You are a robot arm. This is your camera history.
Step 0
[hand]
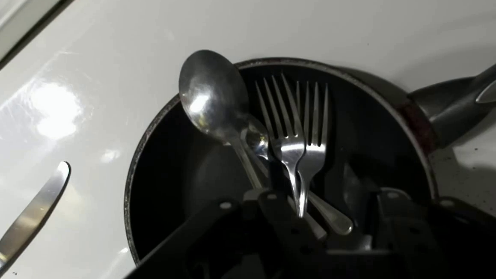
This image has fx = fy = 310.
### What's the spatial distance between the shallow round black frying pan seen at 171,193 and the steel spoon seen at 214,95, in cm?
8.7cm

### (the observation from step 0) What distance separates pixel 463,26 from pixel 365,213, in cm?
16.8cm

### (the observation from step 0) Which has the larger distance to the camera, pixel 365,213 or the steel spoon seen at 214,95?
the steel spoon seen at 214,95

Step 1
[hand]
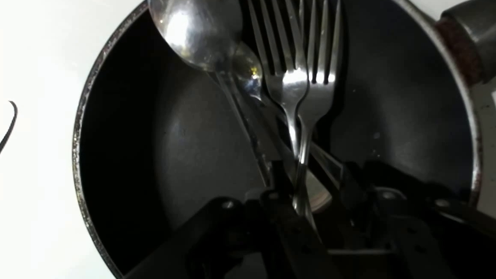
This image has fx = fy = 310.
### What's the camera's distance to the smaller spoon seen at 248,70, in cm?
17.1cm

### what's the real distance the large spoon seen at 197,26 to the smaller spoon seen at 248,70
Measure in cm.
3.5cm

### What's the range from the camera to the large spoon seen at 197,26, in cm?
15.3cm

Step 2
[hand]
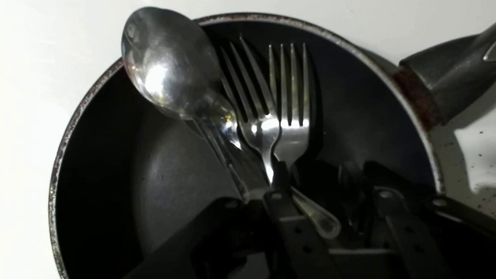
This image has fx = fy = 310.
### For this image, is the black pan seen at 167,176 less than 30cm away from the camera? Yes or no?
yes

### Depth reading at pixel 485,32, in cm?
14.8cm

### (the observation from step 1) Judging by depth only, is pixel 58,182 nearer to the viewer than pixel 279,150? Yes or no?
no

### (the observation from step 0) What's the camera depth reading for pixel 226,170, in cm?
24.2cm

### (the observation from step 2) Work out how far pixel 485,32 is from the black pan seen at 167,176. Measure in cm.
18.9cm

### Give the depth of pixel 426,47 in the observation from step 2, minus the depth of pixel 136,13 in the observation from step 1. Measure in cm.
3.4cm

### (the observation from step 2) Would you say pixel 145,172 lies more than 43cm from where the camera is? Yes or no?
no

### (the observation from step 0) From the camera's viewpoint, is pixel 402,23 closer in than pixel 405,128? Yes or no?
no

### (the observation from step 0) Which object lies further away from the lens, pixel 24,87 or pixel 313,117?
pixel 24,87

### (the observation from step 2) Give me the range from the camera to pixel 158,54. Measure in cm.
15.6cm

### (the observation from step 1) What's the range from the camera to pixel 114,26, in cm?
19.9cm

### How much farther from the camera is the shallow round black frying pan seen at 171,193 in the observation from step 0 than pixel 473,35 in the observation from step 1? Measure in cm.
9.2cm

